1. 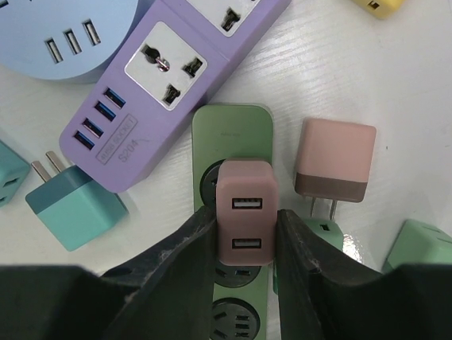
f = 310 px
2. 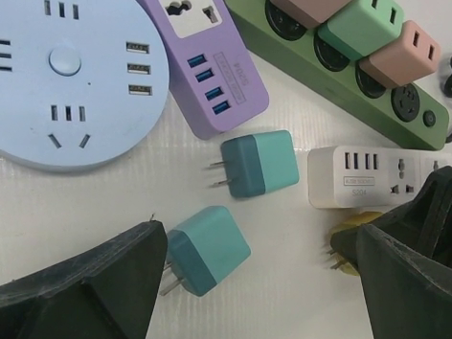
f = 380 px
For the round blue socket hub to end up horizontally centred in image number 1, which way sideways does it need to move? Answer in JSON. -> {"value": "right"}
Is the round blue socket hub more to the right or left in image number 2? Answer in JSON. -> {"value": "left"}
